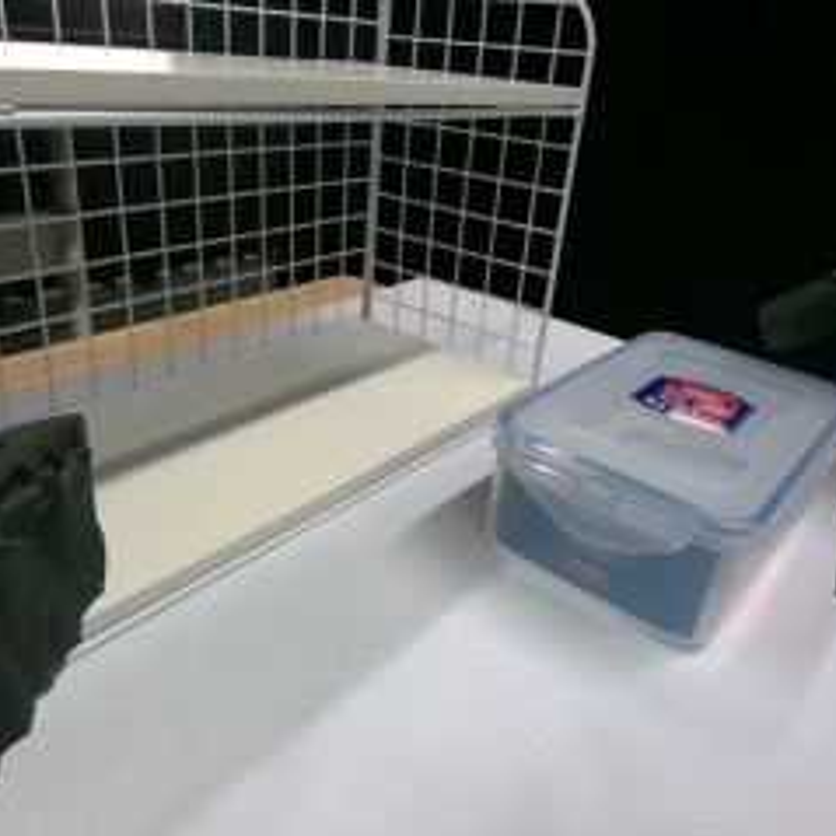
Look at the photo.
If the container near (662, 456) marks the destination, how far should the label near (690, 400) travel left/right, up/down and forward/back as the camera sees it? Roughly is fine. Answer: left 3 cm, down 3 cm, back 5 cm
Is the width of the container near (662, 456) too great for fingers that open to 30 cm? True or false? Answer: false
